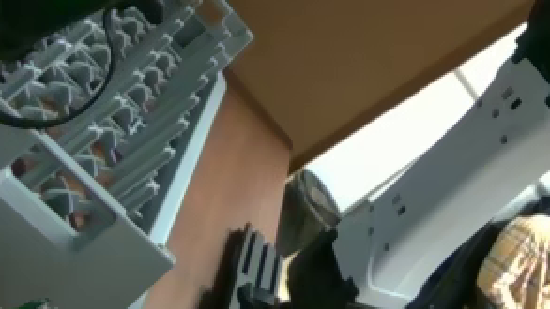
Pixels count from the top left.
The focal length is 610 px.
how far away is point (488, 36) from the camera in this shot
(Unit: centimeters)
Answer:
86.8 centimeters
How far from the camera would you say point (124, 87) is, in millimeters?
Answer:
508 millimeters
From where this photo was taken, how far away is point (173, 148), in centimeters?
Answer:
59.6 centimeters
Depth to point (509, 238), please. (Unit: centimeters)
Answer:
210.7 centimeters
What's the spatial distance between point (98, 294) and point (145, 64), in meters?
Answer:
0.229 meters
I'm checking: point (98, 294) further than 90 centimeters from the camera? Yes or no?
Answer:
No
